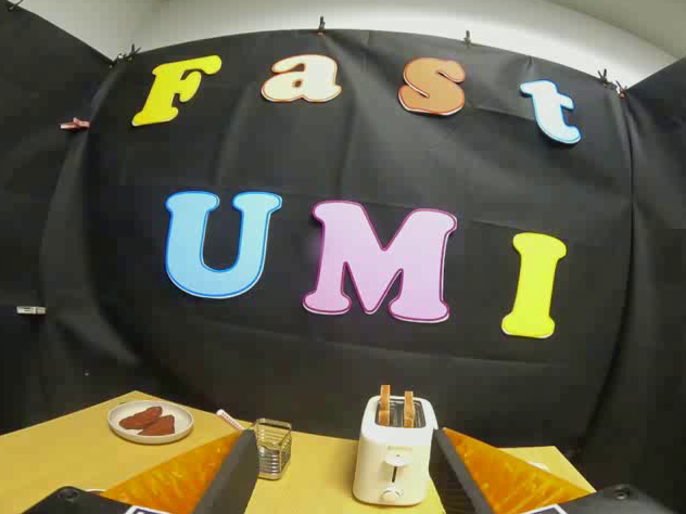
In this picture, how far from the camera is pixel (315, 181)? 33.7 inches
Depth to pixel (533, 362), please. 29.5 inches
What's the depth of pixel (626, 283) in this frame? 29.7 inches
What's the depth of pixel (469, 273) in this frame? 31.1 inches
